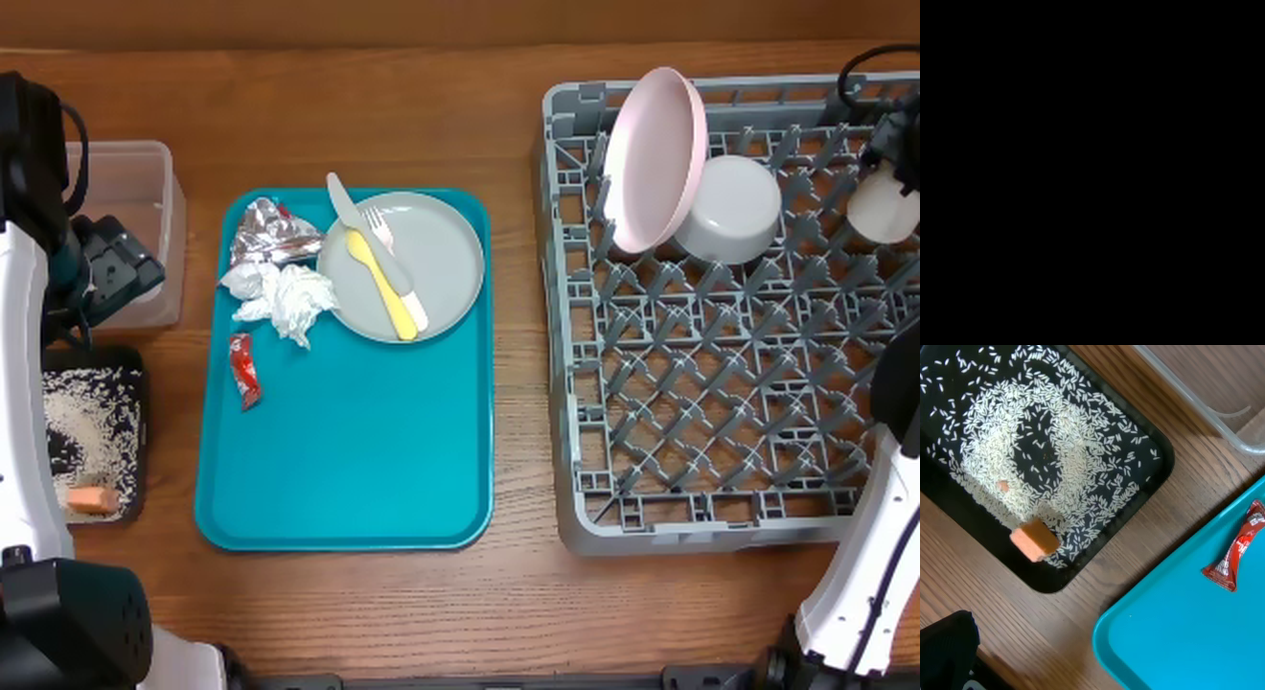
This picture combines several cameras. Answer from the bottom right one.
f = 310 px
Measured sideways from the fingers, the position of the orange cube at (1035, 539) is 8.3 cm to the left.
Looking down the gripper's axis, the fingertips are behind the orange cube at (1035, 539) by 18.0 cm.
